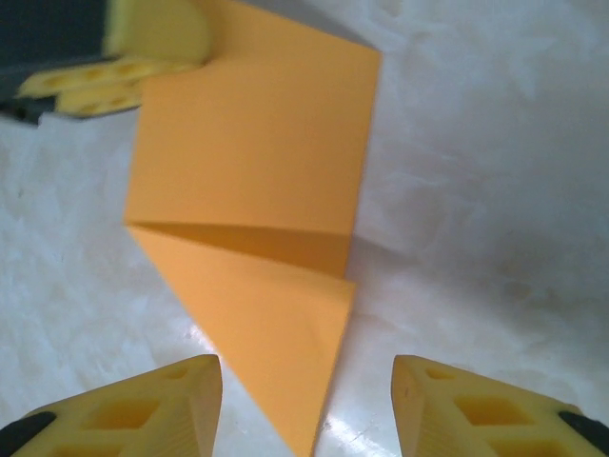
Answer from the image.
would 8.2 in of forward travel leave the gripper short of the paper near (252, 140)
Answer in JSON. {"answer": false}
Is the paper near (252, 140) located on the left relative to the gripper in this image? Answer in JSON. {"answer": true}
